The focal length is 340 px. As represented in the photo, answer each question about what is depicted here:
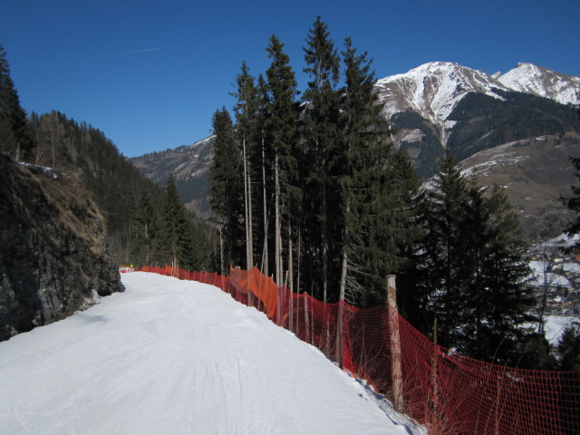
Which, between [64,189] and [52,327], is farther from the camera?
[64,189]

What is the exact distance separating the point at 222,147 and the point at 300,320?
24278 mm

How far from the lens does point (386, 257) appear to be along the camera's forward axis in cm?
1588

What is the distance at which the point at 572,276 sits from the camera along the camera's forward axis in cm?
4734

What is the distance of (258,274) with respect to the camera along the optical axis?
14.7 m

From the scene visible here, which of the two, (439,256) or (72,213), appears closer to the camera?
(72,213)

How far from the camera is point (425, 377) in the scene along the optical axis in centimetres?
498

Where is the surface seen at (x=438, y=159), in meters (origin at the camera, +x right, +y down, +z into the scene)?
(7.94, -3.13, 18.11)

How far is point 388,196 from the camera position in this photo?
16219 mm

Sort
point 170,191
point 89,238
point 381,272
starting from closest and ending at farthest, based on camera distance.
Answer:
point 89,238
point 381,272
point 170,191

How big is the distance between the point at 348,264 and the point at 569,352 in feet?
30.9

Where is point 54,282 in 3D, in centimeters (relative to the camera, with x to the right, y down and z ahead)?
(-664, 183, 954)

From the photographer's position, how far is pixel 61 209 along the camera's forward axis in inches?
451

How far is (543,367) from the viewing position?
13414 mm

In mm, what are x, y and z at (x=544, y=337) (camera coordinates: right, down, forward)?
(11435, 5401, 15203)

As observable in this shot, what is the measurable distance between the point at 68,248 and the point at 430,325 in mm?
16884

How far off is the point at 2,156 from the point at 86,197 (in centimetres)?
649

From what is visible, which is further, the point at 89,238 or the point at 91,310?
the point at 89,238

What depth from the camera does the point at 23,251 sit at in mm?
8125

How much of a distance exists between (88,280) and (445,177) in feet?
55.4

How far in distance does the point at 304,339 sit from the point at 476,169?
42.9 feet

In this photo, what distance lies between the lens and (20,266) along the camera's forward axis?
7957 millimetres

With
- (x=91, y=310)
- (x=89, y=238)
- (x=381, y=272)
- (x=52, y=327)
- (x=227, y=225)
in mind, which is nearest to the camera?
(x=52, y=327)
